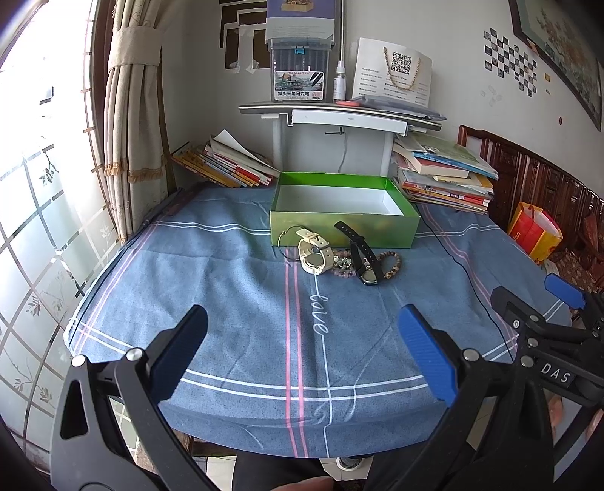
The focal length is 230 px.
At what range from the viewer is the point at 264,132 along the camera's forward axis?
0.691 meters

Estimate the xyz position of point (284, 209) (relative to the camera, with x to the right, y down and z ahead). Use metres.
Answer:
(-0.039, -0.068, 0.510)

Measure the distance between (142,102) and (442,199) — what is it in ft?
2.620

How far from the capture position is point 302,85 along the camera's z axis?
48.6cm

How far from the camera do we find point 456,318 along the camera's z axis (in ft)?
0.938

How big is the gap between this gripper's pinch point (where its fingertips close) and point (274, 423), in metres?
0.169

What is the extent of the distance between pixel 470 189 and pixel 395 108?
0.324 m

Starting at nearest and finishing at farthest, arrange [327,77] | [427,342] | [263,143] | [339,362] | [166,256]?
[427,342]
[339,362]
[166,256]
[327,77]
[263,143]

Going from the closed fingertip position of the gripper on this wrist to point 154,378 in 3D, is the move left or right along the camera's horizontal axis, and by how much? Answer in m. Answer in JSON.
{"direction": "left", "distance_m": 0.050}

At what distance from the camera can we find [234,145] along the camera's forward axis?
1.813 feet

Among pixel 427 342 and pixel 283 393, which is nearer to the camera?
pixel 427 342

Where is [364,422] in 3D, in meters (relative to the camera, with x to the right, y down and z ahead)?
(0.067, 0.194, 0.183)

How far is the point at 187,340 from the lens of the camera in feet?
0.274

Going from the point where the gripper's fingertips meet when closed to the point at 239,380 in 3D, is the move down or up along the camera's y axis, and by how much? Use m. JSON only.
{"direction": "down", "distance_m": 0.124}

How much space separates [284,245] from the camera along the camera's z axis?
426 mm

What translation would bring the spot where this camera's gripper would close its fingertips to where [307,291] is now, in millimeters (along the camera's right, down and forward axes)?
(9, 42, 208)

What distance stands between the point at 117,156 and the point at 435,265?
661 mm

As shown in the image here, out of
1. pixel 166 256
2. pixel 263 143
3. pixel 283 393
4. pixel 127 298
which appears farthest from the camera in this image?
pixel 263 143

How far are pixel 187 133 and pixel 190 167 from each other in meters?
0.172

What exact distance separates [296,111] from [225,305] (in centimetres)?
37.5

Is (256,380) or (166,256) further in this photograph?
(166,256)

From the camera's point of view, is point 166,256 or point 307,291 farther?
point 166,256

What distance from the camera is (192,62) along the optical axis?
0.522 m

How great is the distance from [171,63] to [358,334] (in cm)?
78.3

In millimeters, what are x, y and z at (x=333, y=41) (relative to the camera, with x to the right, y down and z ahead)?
(85, -540, 456)

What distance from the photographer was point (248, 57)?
1.777 feet

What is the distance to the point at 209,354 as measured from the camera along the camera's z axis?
0.799 ft
